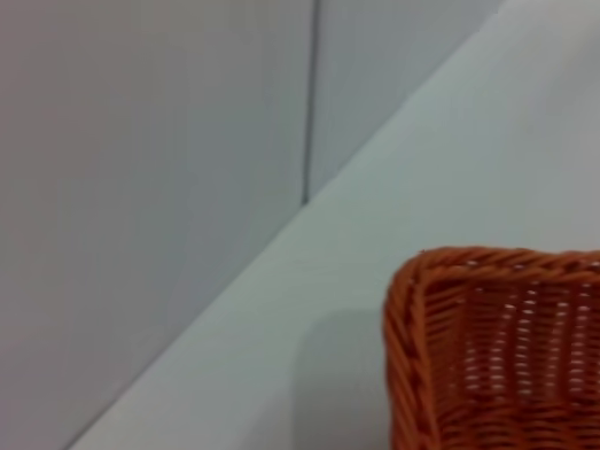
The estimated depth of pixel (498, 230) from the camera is 0.440 m.
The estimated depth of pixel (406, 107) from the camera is 0.505 m.
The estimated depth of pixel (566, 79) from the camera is 0.538 m.
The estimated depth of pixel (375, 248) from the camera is 0.422 m.
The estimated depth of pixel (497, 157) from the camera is 0.478 m.
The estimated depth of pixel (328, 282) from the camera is 0.403 m.
